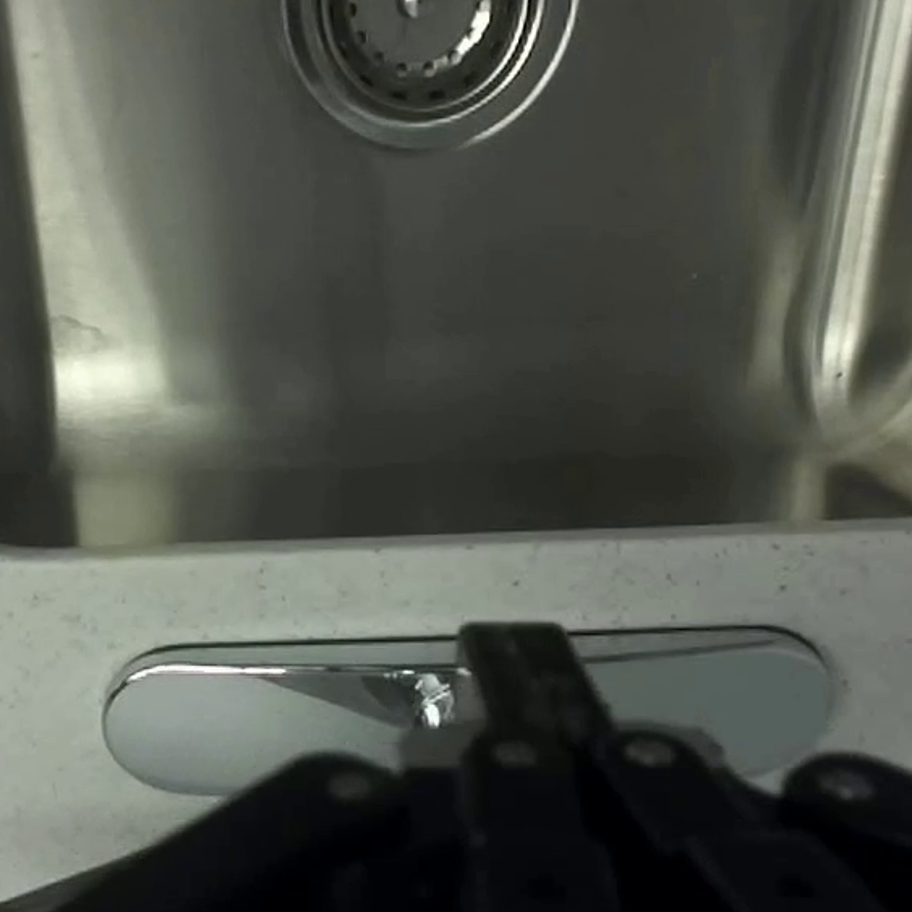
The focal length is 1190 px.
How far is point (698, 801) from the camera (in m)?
0.118
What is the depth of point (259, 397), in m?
0.529
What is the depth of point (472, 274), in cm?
51.2
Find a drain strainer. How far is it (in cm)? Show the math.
Location: (421, 39)
Opposite edges: (294, 56), (558, 56)
Size in the image = 558 - 294 = 264 px
True size ~ 10.6 cm
Depth = focal length * true size / size in the image = 1190 * 10.6 / 264 = 47.8 cm
